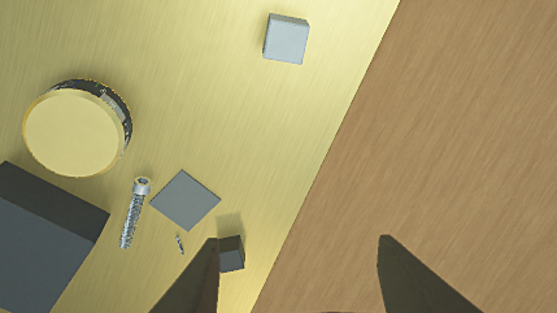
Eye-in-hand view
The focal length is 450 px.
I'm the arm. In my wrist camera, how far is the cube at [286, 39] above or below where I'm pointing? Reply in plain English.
Roughly 15 mm up.
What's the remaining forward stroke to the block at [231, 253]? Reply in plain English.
Looks like 266 mm.
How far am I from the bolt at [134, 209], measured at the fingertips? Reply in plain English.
Distance is 343 mm.
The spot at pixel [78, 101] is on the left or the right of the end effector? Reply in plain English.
Looks like left.
